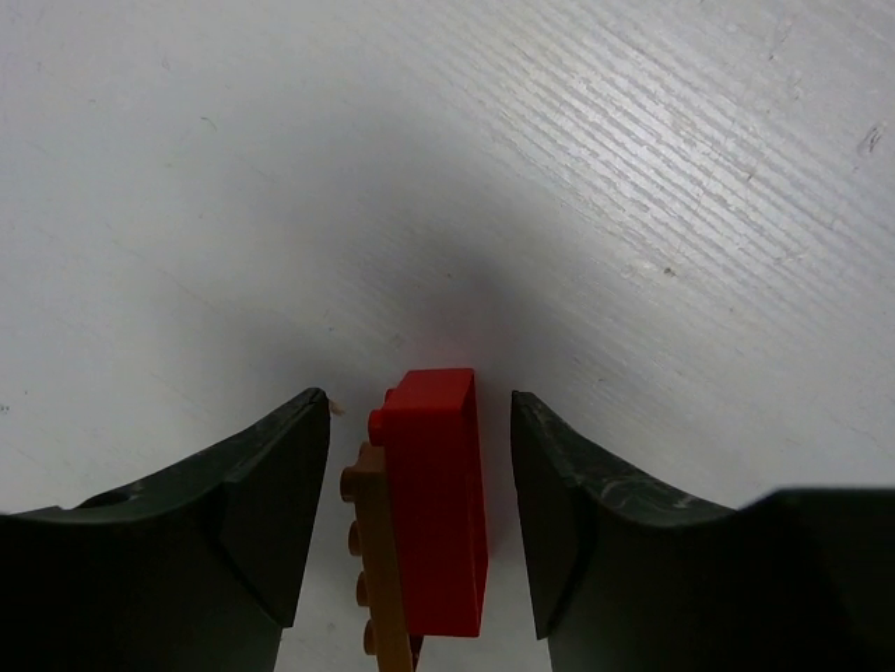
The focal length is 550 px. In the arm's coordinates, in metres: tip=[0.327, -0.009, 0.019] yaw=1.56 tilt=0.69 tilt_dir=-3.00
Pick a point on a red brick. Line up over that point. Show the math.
Red brick: at (441, 504)
Going straight down, the gripper lands at: (417, 403)
Error right in the image ~ 0.009 m
Error up in the image ~ -0.019 m
Image right, in the arm's axes = (cos(yaw), sin(yaw)) = (cos(1.56), sin(1.56)) = (0.011, 1.000)
Image up, in the arm's axes = (-sin(yaw), cos(yaw)) = (-1.000, 0.011)
Move = error right * image right + error up * image up = 0.009 * (0.011, 1.000) + (-0.019) * (-1.000, 0.011) = (0.019, 0.009) m
Goal = tip + move = (0.327, -0.009) + (0.019, 0.009) = (0.346, 0.000) m
Length of the move = sqrt(0.019**2 + 0.009**2) = 0.021 m
Already lined up (within 0.02 m)? 0.021 >= 0.02, so no
